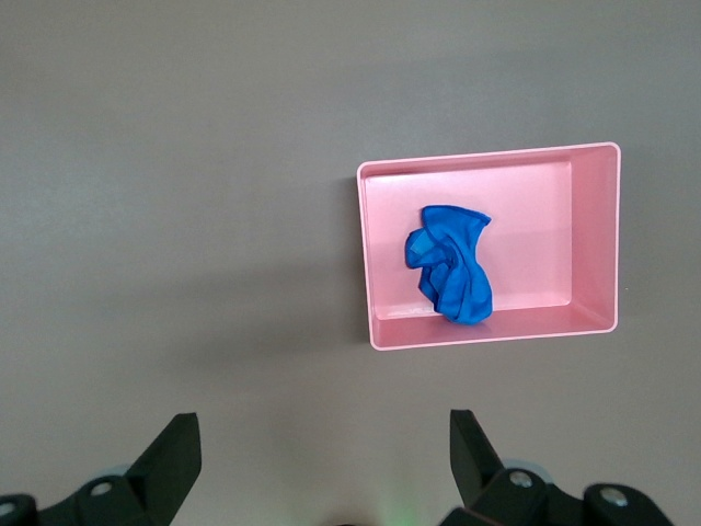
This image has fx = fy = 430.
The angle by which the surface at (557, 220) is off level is 1 deg.
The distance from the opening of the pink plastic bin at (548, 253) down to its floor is 0.084 m.
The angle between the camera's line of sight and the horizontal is 81 deg.
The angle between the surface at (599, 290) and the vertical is 8 deg.
